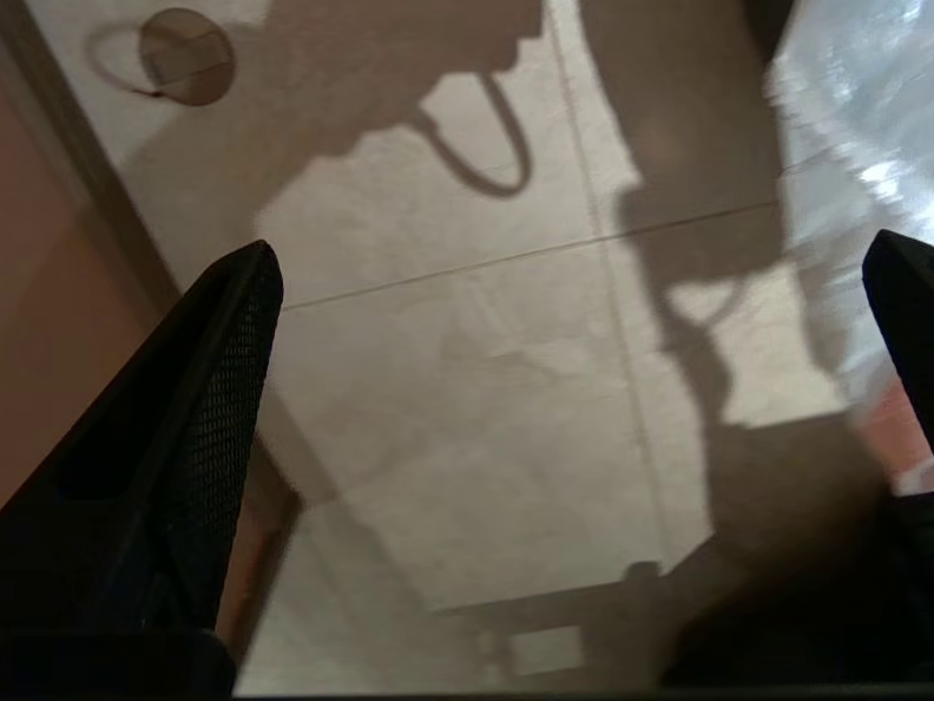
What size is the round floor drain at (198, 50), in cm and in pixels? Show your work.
Real size ≈ 5.8 cm
Edges: (146, 72), (229, 39)
Size in the image = √((229 - 146)² + (72 - 39)²) = 89 px
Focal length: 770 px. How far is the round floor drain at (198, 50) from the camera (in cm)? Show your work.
Distance = focal length × real size / size in the image = 770 × 5.8 / 89 = 50.2 cm
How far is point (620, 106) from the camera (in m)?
0.477
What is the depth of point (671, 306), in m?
0.545
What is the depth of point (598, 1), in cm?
44.8
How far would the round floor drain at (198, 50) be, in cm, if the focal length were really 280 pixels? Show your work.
Distance = focal length × real size / size in the image = 280 × 5.8 / 89 = 18.2 cm
